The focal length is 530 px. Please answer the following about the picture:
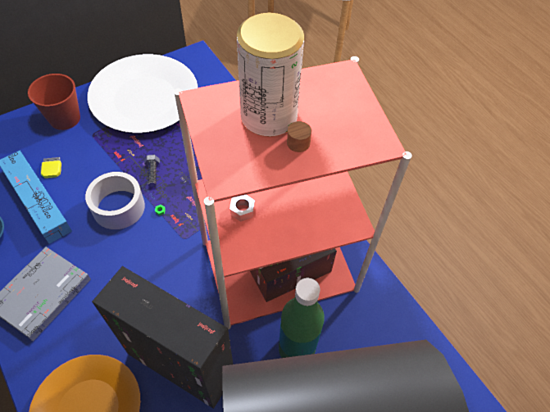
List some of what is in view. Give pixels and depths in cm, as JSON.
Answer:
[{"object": "can", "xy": [269, 72], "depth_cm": 51.5}, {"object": "bolt", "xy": [152, 169], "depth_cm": 101.0}, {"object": "box", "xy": [166, 334], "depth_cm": 63.8}]

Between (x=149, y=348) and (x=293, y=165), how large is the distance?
0.316m

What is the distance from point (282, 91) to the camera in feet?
1.769

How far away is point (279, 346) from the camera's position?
0.831 metres

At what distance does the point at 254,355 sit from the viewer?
841 millimetres

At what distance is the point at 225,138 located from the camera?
1.960ft

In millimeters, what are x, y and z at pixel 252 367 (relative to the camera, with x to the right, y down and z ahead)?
(-11, 78, 256)

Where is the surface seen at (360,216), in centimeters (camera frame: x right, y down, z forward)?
(12.4, 1.5, 76.3)

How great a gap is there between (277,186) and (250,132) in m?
0.079

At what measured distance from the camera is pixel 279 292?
874mm

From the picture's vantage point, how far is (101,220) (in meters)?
0.943

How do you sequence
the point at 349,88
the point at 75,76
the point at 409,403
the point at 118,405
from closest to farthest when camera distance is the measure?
the point at 409,403 → the point at 349,88 → the point at 118,405 → the point at 75,76

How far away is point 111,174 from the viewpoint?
38.09 inches

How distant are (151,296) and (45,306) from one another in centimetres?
29.1

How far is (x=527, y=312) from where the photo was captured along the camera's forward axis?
1.799 metres

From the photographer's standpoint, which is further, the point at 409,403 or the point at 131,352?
the point at 131,352

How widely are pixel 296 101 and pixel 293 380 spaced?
385 mm

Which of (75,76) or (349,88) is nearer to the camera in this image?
(349,88)
